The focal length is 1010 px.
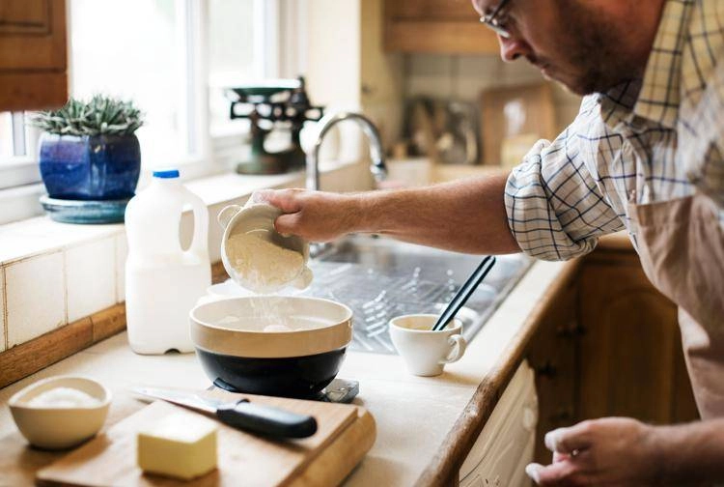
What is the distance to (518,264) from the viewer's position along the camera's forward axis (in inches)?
100

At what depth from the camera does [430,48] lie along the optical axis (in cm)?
343

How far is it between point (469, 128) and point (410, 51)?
1.26ft

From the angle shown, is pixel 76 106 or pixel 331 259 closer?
pixel 76 106

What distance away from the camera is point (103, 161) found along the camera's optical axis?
6.10 feet

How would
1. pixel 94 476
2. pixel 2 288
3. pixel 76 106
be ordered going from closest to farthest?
pixel 94 476 < pixel 2 288 < pixel 76 106

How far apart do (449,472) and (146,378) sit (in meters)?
0.54

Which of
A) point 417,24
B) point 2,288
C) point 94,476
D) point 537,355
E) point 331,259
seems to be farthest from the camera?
point 417,24

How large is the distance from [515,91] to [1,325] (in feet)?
8.04

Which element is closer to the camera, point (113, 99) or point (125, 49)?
point (113, 99)

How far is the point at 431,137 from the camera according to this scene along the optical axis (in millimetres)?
3619

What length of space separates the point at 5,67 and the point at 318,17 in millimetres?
2105

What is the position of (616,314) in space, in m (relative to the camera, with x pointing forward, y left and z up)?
(3.06, -0.77, -0.22)

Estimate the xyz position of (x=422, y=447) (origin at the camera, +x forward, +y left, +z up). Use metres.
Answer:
(1.34, -0.08, -0.27)

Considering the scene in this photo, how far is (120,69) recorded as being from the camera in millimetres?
2293

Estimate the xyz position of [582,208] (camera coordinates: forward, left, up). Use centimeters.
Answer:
(163, -36, 6)

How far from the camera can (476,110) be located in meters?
3.73

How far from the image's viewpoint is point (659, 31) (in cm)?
121

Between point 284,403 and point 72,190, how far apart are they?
0.76m

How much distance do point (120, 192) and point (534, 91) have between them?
79.6 inches

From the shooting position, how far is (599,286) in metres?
3.05

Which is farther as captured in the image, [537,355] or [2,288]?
[537,355]

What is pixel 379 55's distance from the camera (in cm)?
344
